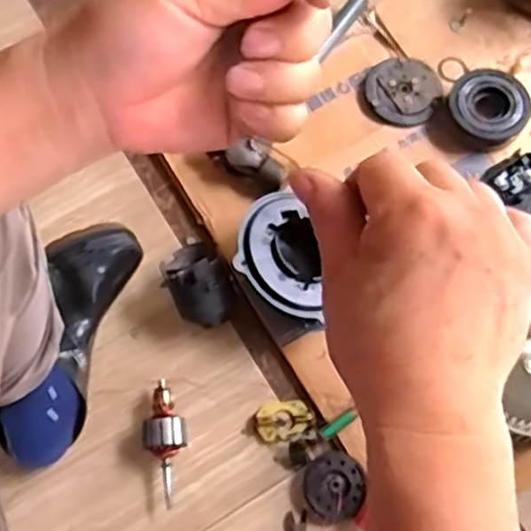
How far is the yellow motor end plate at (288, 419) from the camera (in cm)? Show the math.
Edges: (254, 421), (315, 421)
Physical size ≈ 7.0 cm
Size in pixels = 315 − 254 = 61 px
Focal length ≈ 680 px
Distance from the camera = focal length × physical size ÷ size in pixels = 680 × 7.0 ÷ 61 = 78.0 cm
